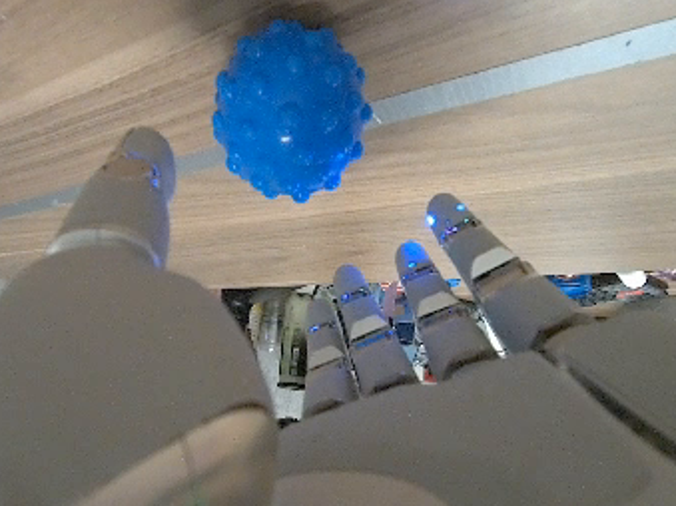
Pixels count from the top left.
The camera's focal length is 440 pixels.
The range from the camera to point <407, 190> is 32.1 centimetres.
Of point <427, 90> and point <667, 252>, the camera is closer to point <427, 90>.
Point <84, 146> is at a depth of 28.9 centimetres.
Point <198, 38> lies at roughly 20.1 centimetres from the camera.
The depth of point <385, 130> is 25.8 centimetres.
The camera sees point <623, 128> at a depth of 24.9 centimetres.
As the crow flies, point <623, 128> to point <407, 190> is 12.2 centimetres.
Point <667, 252> and point <84, 146> sit about 45.4 centimetres from each other.
